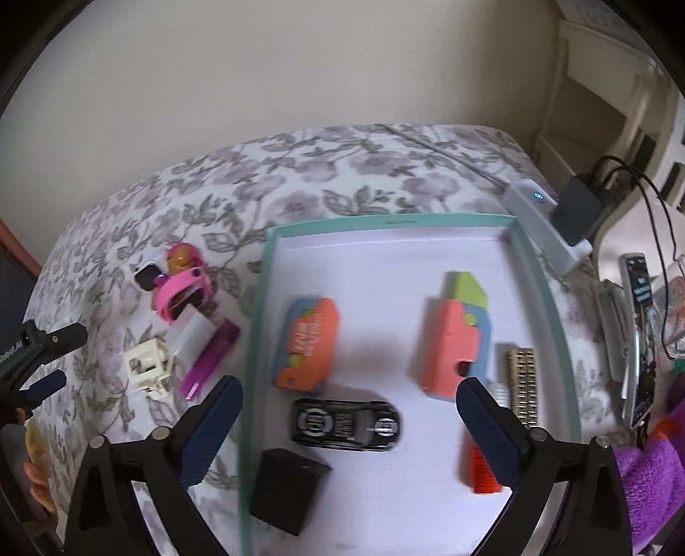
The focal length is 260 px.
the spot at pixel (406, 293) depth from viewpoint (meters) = 0.205
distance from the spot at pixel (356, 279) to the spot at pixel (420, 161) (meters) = 0.197
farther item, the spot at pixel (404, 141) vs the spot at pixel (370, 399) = spot at pixel (404, 141)
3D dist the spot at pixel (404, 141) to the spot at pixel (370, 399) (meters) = 0.338
